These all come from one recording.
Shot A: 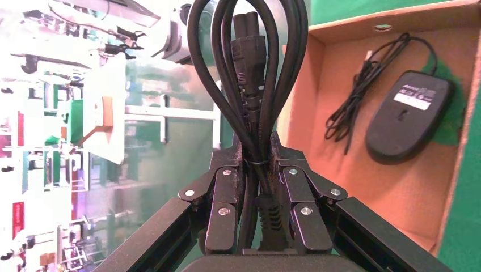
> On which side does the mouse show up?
right
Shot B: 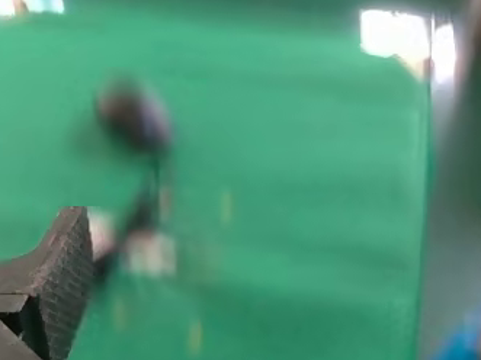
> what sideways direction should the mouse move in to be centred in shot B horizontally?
right
